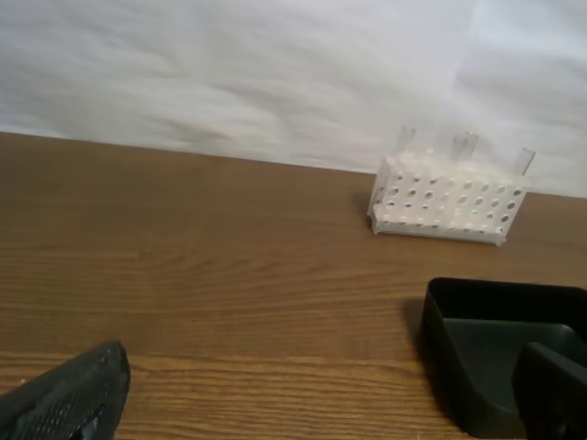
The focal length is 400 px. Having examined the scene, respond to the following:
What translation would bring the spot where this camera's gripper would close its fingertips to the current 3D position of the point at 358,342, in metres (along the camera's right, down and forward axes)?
(0.050, 0.068, 0.236)

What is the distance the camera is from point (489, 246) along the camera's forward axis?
50.2 centimetres

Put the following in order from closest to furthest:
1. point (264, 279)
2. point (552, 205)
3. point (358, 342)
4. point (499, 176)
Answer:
point (358, 342) → point (264, 279) → point (499, 176) → point (552, 205)

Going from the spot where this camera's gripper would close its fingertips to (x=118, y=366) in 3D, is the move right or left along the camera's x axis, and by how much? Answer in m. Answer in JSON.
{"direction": "left", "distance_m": 0.048}

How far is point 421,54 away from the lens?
55.9cm

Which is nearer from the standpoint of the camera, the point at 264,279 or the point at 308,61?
the point at 264,279

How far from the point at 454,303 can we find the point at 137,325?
27.6 cm

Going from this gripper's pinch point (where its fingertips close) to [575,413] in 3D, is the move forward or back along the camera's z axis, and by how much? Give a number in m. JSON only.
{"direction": "back", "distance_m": 0.026}

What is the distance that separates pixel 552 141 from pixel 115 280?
26.61 inches

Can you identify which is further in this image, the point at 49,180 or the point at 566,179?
the point at 566,179

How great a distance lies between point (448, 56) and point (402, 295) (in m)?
0.373

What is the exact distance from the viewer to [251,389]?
284 millimetres

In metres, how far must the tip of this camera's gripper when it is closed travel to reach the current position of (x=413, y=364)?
0.256

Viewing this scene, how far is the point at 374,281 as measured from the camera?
1.339 ft

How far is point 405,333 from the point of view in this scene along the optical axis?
0.349 metres

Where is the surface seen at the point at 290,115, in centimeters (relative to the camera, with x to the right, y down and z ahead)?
(-0.3, -15.8, 60.3)

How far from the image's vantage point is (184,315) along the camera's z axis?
33.7 cm

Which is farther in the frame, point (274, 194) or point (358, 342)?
point (274, 194)

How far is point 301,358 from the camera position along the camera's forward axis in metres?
0.311

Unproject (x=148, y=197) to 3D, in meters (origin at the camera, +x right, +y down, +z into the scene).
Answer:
(-0.177, -0.028, 0.497)

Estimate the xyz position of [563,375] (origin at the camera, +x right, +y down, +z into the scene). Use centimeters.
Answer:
(5.4, 3.1, 7.6)

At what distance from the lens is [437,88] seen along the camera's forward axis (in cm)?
58.4

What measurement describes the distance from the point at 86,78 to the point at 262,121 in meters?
0.252

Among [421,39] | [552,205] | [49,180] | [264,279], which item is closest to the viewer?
[264,279]

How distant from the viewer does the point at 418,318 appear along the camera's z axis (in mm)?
369

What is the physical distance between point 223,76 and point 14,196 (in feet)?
0.984

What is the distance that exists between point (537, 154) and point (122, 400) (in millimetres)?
729
